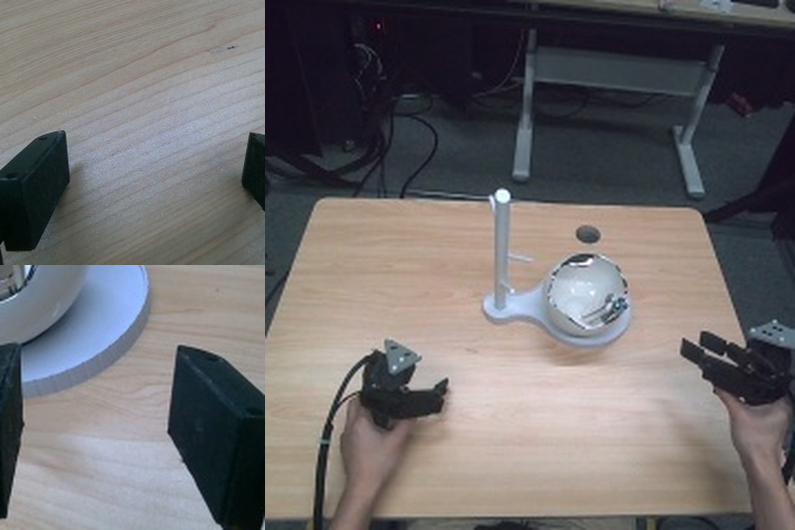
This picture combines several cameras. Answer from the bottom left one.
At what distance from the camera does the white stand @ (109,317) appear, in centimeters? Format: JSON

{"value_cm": 26.7}

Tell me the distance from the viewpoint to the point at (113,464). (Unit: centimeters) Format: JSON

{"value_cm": 21.8}

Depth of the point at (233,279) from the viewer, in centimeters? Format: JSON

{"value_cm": 30.0}

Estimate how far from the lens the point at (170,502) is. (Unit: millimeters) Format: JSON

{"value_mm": 204}

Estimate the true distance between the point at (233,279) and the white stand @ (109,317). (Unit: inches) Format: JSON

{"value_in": 3.8}

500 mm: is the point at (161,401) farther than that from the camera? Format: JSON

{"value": false}

